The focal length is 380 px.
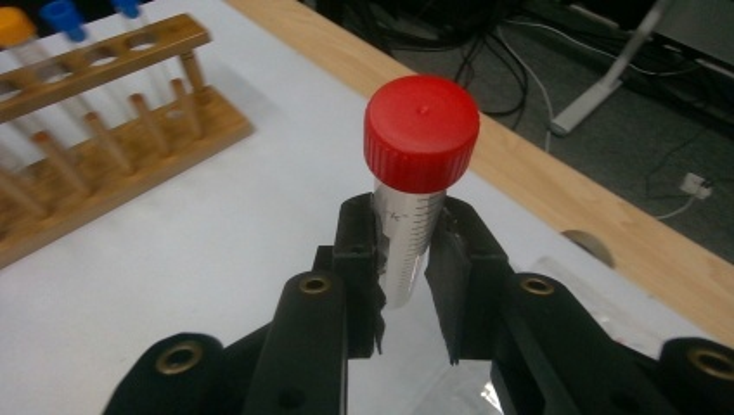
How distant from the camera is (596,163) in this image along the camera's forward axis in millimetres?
1217

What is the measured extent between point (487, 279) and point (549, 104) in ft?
4.966

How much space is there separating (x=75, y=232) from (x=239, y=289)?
13.4cm

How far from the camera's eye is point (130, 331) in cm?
23.8

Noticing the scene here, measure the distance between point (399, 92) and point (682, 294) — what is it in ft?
1.159

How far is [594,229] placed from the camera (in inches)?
13.00

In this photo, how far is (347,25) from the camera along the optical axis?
151.5 cm

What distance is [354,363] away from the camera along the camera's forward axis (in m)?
0.235

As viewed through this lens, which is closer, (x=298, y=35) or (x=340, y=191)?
(x=340, y=191)

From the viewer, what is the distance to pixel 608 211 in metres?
0.342

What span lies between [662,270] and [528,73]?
1374mm

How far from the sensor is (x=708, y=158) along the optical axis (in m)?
1.260

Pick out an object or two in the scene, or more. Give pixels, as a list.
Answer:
- red-capped tube (409,227)

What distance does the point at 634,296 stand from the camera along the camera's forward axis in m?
0.274

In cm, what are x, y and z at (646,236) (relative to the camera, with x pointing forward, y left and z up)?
(32.9, -24.7, -2.6)

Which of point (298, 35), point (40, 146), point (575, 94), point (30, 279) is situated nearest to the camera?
point (40, 146)

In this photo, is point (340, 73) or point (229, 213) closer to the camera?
point (229, 213)

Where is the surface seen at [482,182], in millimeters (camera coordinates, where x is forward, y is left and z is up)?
(328, -101, 21)
